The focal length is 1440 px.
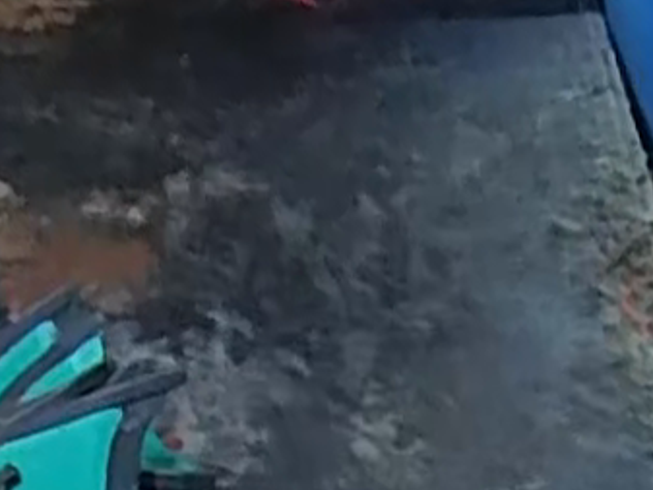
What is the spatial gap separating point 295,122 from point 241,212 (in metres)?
0.084

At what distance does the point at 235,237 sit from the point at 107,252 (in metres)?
0.057

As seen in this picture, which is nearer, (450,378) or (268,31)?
(450,378)

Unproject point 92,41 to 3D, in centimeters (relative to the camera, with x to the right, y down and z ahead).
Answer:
(-13.7, -12.0, 83.8)

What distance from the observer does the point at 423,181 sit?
0.673 metres

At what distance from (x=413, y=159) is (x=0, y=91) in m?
0.239

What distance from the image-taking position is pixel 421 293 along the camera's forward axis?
0.590 meters

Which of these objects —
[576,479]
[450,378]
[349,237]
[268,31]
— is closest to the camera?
[576,479]

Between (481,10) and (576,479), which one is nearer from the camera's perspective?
(576,479)

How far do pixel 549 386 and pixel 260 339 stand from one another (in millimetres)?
114

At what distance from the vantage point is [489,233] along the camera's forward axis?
629mm

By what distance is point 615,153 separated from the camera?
0.693 m

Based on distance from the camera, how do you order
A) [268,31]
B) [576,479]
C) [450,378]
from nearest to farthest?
[576,479] < [450,378] < [268,31]

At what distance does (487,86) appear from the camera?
77.9cm

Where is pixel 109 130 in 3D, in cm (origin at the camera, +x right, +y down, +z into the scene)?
(-11.1, -5.9, 73.5)

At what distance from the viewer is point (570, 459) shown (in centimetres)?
49.3

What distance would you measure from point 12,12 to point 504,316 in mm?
435

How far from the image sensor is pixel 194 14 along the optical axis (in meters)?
0.862

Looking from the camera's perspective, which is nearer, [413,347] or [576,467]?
[576,467]

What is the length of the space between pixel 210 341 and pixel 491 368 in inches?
4.34

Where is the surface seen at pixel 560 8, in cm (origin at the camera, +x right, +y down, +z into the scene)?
(13.4, -13.6, 84.9)

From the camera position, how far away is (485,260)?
610 millimetres

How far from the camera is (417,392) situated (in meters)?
0.530
